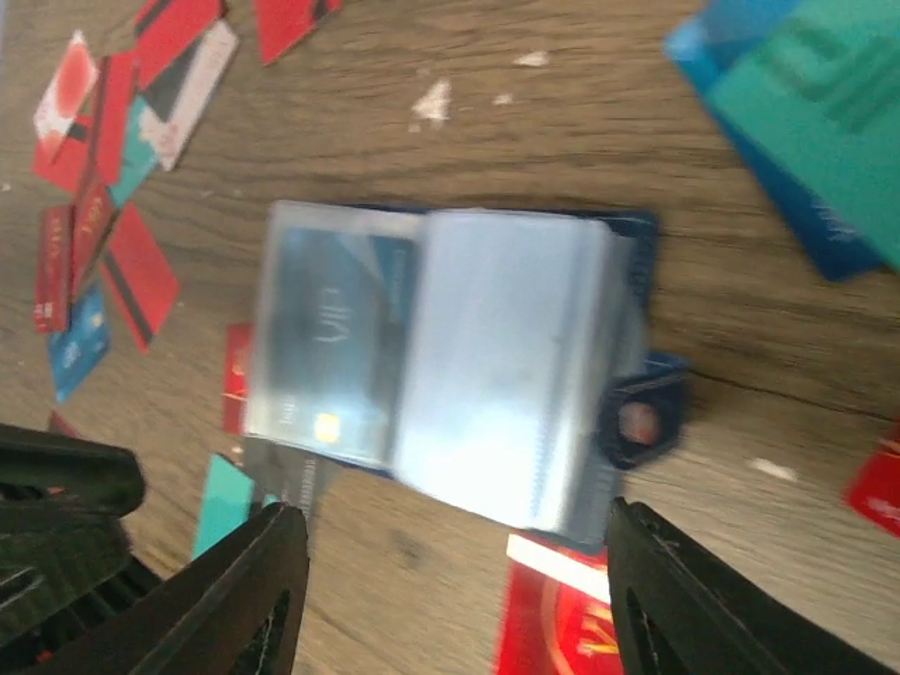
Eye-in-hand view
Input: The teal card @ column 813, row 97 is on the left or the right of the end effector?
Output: Hmm, right.
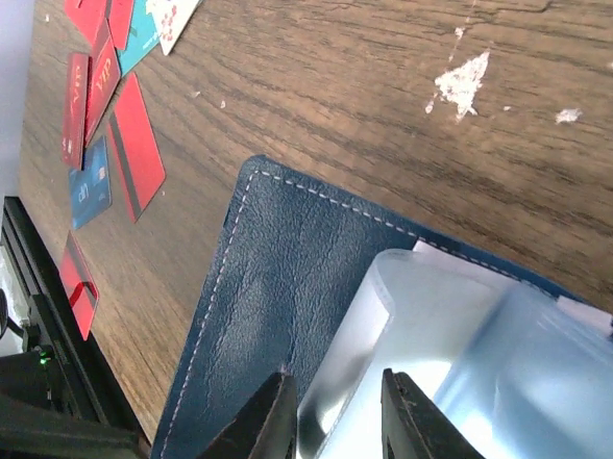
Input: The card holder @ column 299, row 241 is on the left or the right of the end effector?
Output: Hmm, left.
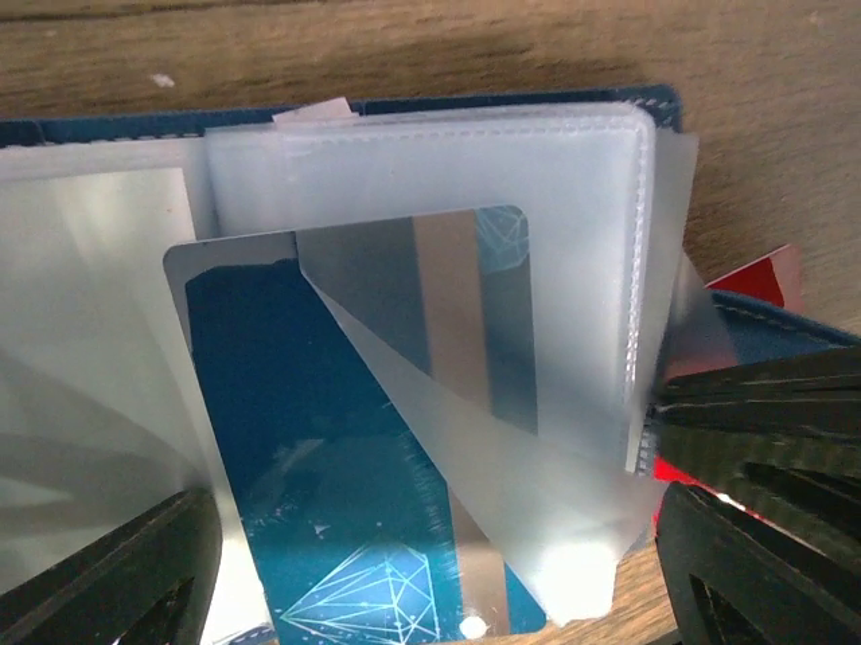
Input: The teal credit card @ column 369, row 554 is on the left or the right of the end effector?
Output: Hmm, left.
